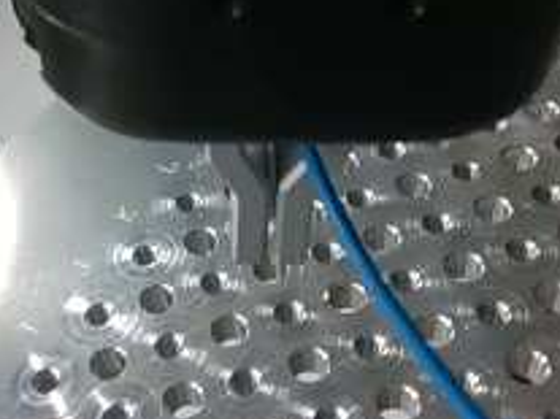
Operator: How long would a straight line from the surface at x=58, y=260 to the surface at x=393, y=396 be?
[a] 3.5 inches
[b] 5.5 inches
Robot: [a] 3.5 inches
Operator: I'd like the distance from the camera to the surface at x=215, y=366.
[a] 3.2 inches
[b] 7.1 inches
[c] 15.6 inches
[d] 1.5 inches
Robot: [b] 7.1 inches
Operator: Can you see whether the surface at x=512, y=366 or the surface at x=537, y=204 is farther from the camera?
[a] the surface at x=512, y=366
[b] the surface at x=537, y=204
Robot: [b] the surface at x=537, y=204
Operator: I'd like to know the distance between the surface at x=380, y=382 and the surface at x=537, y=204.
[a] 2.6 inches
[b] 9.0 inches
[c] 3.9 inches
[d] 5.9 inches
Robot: [a] 2.6 inches
